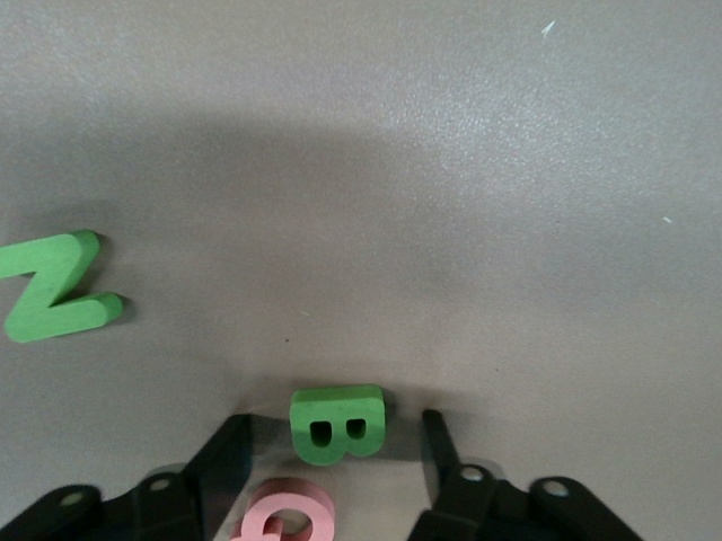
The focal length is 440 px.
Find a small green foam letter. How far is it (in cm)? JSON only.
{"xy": [59, 259], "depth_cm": 12.6}
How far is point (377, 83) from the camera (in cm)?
12.4
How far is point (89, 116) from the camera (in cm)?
12.3
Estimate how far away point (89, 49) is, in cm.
11.8
